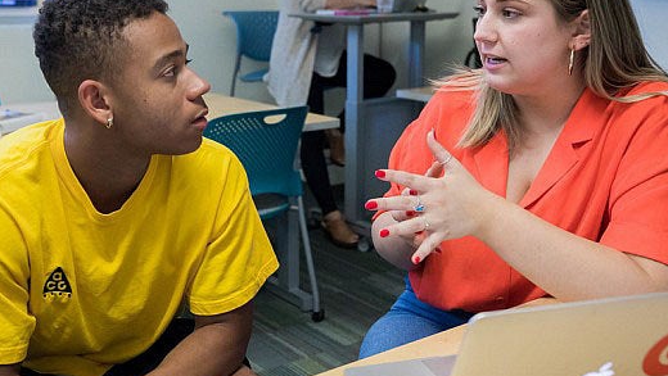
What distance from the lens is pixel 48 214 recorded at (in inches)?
46.1

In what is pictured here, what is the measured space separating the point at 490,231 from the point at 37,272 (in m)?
0.65

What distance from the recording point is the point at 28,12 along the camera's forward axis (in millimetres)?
4231

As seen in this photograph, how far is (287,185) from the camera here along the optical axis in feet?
9.58

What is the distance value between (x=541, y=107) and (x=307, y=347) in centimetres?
163

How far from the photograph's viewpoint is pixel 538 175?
1.33 meters

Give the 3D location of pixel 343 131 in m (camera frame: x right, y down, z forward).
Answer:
(0.05, -0.32, 4.66)

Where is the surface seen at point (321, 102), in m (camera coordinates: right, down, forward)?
(-0.07, -0.46, 4.35)

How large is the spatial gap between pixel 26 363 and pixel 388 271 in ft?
7.97

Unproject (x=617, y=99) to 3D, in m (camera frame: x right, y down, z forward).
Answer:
(0.46, -0.14, 1.33)

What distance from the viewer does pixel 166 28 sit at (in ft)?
3.97

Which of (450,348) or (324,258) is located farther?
(324,258)

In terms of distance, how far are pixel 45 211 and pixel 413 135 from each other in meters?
0.65

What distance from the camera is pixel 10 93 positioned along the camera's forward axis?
13.6 feet

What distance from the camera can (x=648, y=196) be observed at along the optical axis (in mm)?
1197

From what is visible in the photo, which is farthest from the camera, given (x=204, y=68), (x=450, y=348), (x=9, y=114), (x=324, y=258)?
(x=204, y=68)

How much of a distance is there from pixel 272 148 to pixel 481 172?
1469 millimetres

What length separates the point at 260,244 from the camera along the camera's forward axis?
1364 millimetres

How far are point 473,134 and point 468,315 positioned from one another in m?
0.31

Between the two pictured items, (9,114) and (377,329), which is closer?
(377,329)

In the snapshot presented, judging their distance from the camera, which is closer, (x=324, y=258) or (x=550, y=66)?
(x=550, y=66)

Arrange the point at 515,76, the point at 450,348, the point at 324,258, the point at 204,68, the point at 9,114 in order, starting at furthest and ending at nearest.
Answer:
the point at 204,68 → the point at 324,258 → the point at 9,114 → the point at 515,76 → the point at 450,348

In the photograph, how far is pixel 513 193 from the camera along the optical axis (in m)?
1.36
